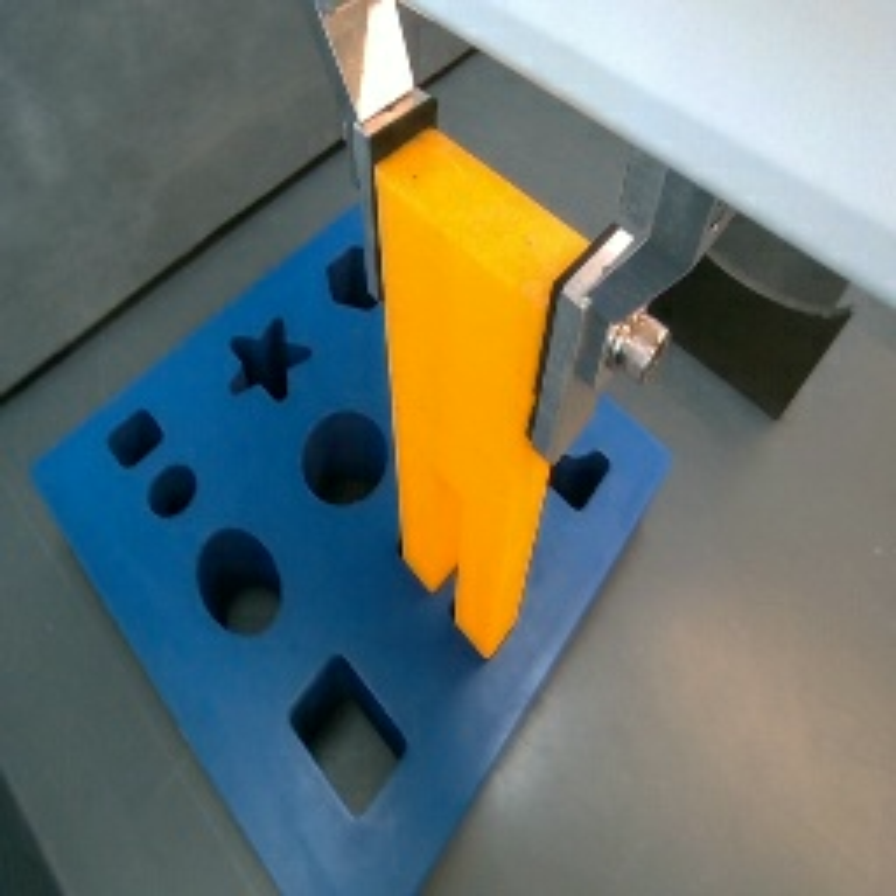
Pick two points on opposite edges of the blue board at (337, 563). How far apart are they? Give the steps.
Real size ≈ 23.0 cm
Edge pixels: (117, 399), (527, 705)
Size in pixels = √((527 − 117)² + (705 − 399)²) = 512 px
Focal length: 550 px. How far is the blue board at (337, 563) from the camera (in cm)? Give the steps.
Depth = focal length × real size / size in pixels = 550 × 23.0 / 512 = 24.7 cm
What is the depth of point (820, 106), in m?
0.06
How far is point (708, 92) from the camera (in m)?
0.07
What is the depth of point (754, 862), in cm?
24.7
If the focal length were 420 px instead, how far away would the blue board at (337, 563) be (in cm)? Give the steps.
Depth = focal length × real size / size in pixels = 420 × 23.0 / 512 = 18.9 cm
